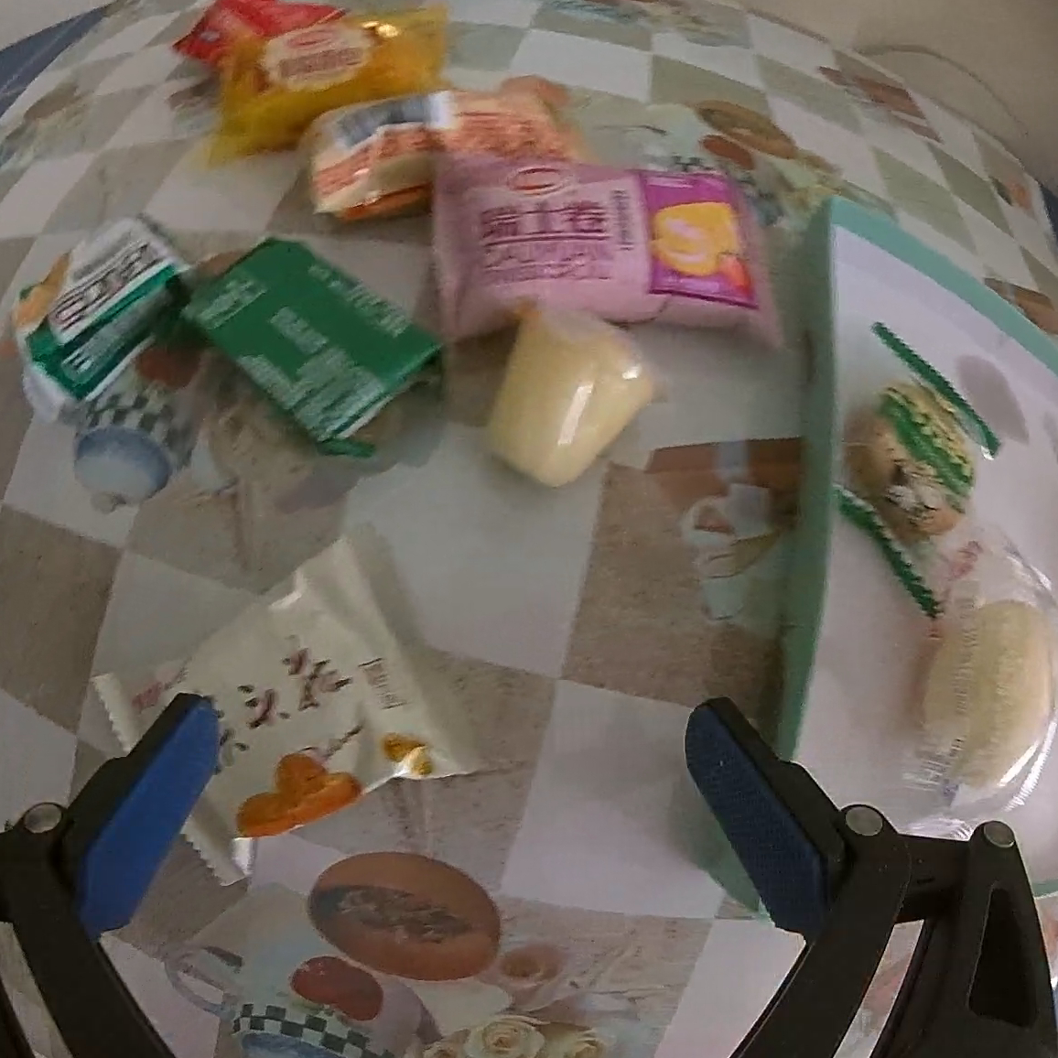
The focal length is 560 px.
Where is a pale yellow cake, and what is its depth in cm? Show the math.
Position in the image: (565, 402)
Edges: (501, 380), (630, 421)
Span in pixels = √((630 - 501)² + (421 - 380)²) = 135 px
Physical span ≈ 3.3 cm
Depth = focal length × physical span / span in pixels = 560 × 3.3 / 135 = 13.7 cm
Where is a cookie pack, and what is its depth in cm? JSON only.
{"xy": [913, 457], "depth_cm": 12.6}
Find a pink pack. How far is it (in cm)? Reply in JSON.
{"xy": [583, 246], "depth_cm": 13.4}
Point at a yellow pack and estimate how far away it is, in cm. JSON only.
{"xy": [318, 73], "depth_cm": 15.3}
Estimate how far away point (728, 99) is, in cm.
19.3
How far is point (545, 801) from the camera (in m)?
0.134
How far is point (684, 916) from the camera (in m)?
0.124
